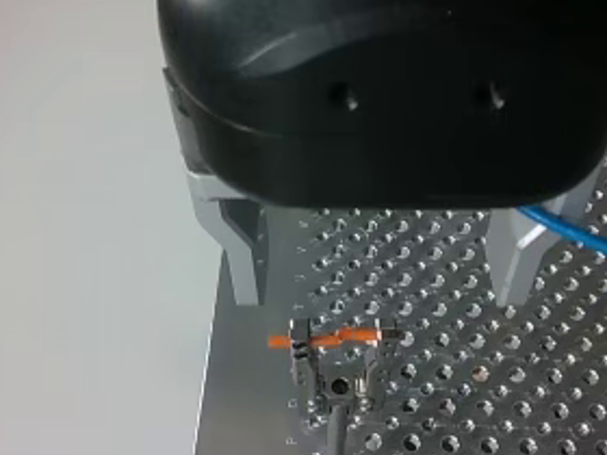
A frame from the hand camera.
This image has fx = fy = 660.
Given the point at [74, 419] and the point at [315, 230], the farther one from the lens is the point at [315, 230].
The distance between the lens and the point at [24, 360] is 38.2 cm.
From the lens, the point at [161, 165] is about 47.5 cm away.
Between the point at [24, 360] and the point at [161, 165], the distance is 16.3 cm.
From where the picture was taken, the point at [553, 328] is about 37.4 cm away.
